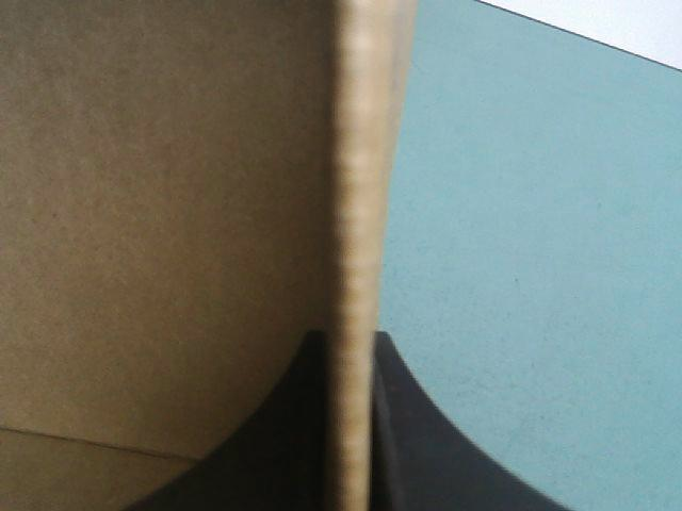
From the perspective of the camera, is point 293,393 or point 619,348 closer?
point 293,393

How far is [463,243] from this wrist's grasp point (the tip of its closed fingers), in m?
0.27

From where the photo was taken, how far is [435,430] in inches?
3.14

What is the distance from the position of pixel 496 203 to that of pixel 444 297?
0.267 feet

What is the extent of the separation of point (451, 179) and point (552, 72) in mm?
129

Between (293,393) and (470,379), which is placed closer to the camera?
(293,393)

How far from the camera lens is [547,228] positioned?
0.38 meters

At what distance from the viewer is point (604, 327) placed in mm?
363

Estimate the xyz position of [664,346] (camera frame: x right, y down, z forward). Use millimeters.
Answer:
(221, 79, 362)

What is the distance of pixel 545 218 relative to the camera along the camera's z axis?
0.38 meters

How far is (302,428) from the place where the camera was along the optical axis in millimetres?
79

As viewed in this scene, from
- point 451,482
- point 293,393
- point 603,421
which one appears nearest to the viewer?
point 451,482

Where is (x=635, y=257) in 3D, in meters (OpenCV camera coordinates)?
(0.211, 0.019, 0.380)

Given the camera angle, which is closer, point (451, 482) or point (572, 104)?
point (451, 482)

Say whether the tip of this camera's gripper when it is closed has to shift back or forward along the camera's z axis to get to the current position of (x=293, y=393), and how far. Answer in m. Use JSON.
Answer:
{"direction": "back", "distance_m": 0.033}

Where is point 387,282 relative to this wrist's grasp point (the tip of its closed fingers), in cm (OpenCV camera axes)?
(3.1, 0.3, 23.7)

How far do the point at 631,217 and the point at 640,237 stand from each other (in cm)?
1.6

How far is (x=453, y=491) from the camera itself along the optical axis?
63 mm

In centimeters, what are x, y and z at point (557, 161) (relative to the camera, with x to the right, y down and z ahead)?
(16.4, -5.2, 39.9)

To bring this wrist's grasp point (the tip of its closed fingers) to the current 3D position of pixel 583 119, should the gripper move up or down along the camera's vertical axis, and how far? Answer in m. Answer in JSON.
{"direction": "up", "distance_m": 0.118}

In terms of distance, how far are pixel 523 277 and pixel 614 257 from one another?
0.07 meters

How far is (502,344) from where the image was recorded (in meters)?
0.35

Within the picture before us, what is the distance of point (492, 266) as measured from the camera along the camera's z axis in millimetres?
369

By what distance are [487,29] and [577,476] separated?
1.093 ft

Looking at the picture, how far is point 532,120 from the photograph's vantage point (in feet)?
1.34

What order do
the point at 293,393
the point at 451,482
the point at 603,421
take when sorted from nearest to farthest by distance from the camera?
the point at 451,482, the point at 293,393, the point at 603,421

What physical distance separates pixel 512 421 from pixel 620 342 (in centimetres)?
9.5
